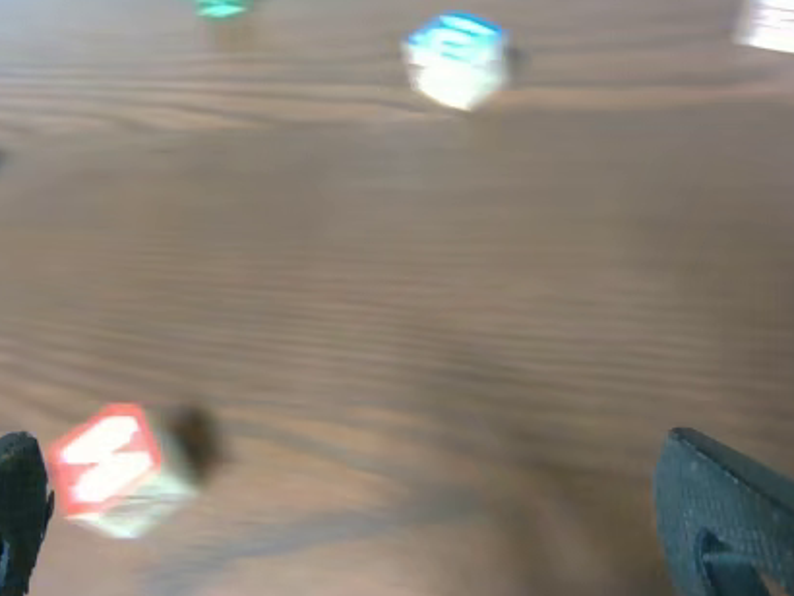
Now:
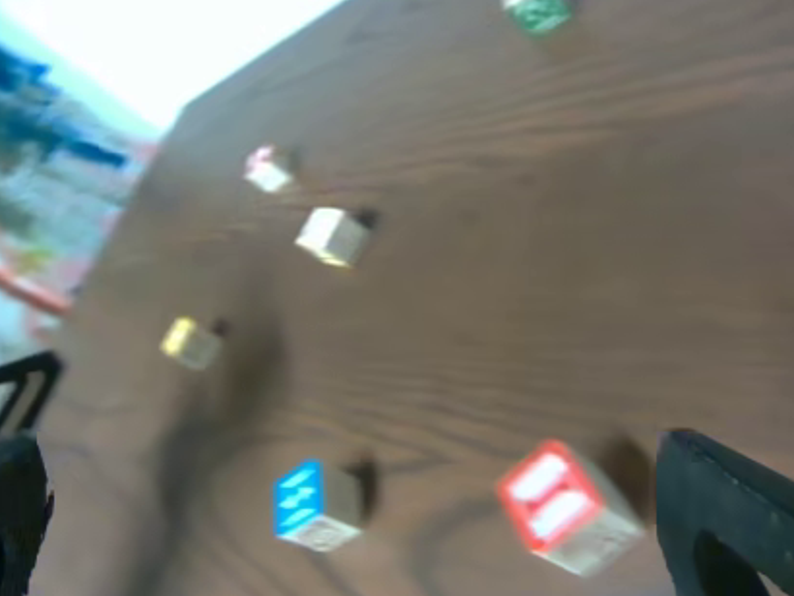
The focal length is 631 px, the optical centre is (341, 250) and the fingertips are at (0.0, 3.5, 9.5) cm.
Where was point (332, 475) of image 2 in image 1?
out of view
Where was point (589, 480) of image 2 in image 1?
[157, 445]
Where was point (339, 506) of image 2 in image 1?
out of view
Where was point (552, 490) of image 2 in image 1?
[111, 454]
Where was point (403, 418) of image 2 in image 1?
out of view
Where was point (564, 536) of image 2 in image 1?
[113, 500]
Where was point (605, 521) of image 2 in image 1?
[157, 482]
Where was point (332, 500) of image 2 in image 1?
out of view
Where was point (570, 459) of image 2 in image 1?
[141, 423]
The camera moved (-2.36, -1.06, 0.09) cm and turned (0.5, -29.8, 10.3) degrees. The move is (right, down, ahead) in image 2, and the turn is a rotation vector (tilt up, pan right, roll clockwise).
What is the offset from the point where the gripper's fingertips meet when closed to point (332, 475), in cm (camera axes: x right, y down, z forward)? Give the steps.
Match in image 1: out of view, so can't triangulate
Depth ≈ 31.5 cm
Right of the camera = (x − centre x) × depth / focal length = (332 − 341) × 31.5 / 631 = -0.4 cm
Down from the camera = (y − centre y) × depth / focal length = (475 − 250) × 31.5 / 631 = 11.2 cm
Offset = (right, down, depth) − fingertips = (-0.4, 11.2, 31.5) − (0.0, 3.5, 9.5) = (-0.4, 7.7, 22.0) cm
Between the fingers? no
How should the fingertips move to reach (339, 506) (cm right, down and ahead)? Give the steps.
Match in image 1: out of view, so can't triangulate
Depth ≈ 30.5 cm
Right of the camera = (x − centre x) × depth / focal length = (339 − 341) × 30.5 / 631 = -0.1 cm
Down from the camera = (y − centre y) × depth / focal length = (506 − 250) × 30.5 / 631 = 12.4 cm
Offset = (right, down, depth) − fingertips = (-0.1, 12.4, 30.5) − (0.0, 3.5, 9.5) = (-0.1, 8.9, 21.0) cm
Between the fingers? no
